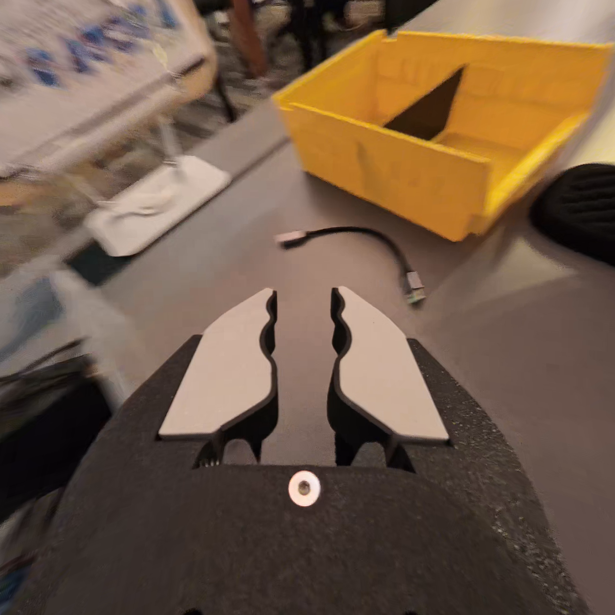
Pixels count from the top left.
Query: Roughly how far is the yellow bin located at (392, 173) from the grey table located at (499, 366) in the actual scene?
Result: 21.9 cm.
Query: Roughly how far is the spot at (33, 413) from the spot at (522, 98) in the actual scene?
Result: 58.2 cm.
Query: Roughly how far is the spot at (197, 284) from the spot at (344, 363) in the actual scene?
Result: 30.5 cm.
Query: Roughly how far is the spot at (357, 114) from the spot at (166, 109) in the actual scene?
Result: 29.0 cm.
